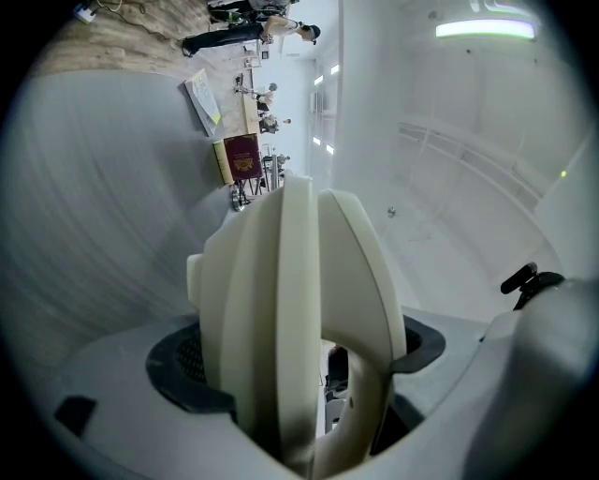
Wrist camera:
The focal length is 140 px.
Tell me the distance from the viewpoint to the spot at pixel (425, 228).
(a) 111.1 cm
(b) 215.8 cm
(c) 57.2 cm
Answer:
(b)
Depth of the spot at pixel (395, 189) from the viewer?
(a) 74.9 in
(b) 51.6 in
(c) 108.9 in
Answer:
(c)
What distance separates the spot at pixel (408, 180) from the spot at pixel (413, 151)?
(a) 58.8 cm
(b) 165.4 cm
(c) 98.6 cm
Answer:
(a)
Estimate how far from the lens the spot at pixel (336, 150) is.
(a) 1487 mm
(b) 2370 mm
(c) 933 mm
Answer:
(b)
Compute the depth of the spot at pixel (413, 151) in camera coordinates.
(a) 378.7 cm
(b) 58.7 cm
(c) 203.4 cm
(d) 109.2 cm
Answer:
(c)
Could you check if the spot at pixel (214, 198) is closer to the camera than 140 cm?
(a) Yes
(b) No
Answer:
(a)
